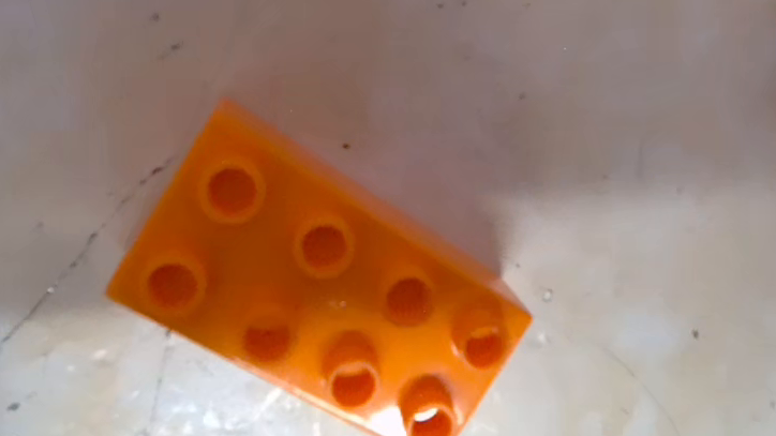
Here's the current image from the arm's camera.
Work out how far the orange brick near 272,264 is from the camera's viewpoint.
11 centimetres
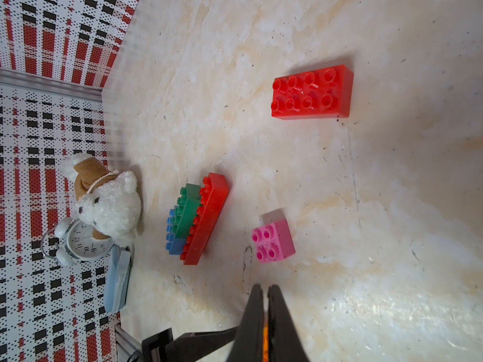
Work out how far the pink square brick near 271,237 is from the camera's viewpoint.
20 centimetres
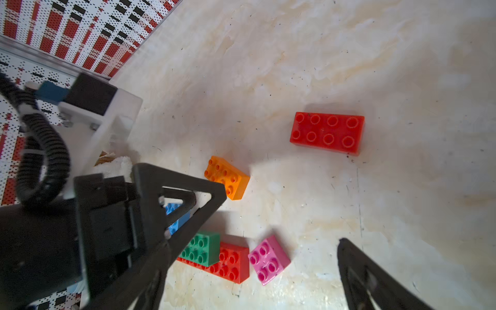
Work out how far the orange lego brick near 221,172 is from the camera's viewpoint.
24 centimetres
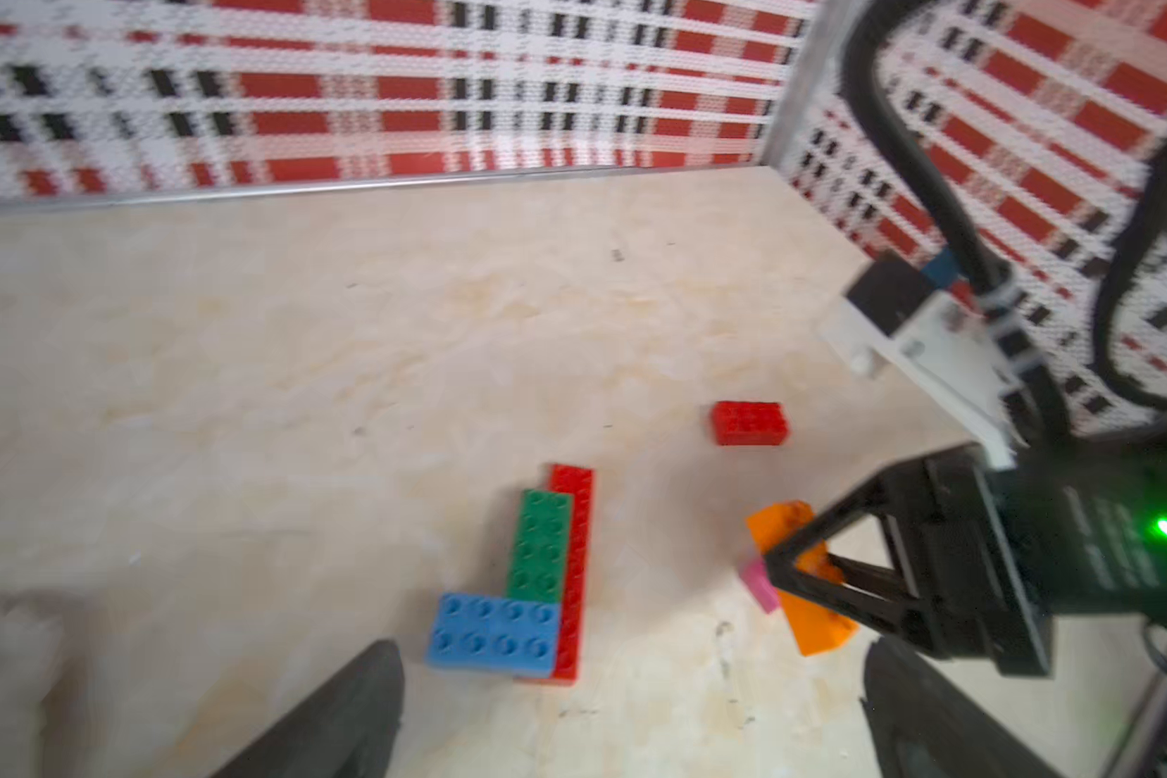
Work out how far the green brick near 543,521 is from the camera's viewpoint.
29 centimetres
